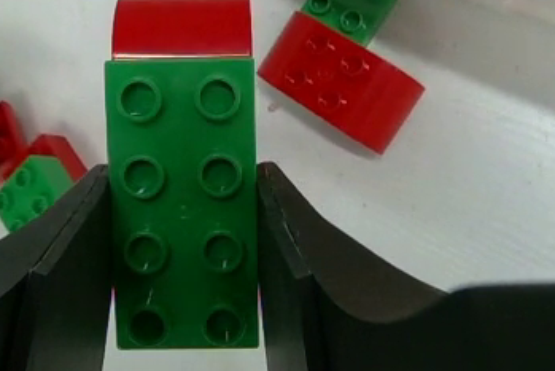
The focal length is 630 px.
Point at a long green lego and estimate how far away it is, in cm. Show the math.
Position in the image: (182, 203)
Edges: (179, 60), (185, 348)
Apparent span = √((185 - 179)² + (348 - 60)²) = 288 px
True span ≈ 6.0 cm
Depth = focal length · true span / apparent span = 630 · 6.0 / 288 = 13.1 cm
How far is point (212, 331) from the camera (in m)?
0.131
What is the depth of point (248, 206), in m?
0.129
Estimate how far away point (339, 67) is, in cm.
23.9
